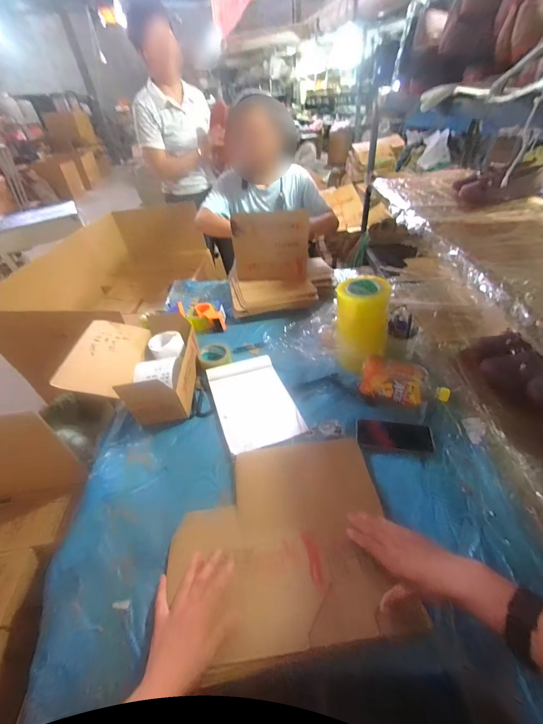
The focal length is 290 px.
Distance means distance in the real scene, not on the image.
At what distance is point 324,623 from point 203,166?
1.974 m

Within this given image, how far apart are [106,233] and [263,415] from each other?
1701 millimetres

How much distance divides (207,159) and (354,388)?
1.560m

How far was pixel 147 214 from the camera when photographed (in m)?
1.813

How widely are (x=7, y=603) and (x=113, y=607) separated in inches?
11.29

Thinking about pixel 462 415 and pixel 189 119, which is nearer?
pixel 462 415

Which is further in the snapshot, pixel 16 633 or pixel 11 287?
pixel 11 287

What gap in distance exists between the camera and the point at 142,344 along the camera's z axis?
2.690 feet

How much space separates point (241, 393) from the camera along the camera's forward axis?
0.799 m

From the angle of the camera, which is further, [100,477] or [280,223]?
[280,223]

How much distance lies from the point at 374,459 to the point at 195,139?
5.923ft

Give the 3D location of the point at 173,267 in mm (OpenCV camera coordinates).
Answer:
(-659, -635, 1964)

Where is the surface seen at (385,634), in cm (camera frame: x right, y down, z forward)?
(16.8, 40.1, 42.8)

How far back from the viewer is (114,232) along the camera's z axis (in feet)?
5.945

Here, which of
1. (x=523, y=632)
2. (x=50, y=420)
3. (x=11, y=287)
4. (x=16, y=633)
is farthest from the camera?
(x=11, y=287)

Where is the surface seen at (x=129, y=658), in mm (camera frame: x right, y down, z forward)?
(-210, 437, 430)

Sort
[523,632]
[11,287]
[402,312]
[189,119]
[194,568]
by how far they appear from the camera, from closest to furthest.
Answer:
[523,632], [194,568], [402,312], [11,287], [189,119]

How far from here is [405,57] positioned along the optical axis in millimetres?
892

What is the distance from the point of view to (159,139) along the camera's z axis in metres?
1.523

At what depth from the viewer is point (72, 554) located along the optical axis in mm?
521

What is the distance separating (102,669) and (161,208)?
1991 mm

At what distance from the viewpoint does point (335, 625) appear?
442 millimetres

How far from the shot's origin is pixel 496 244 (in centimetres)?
72.3
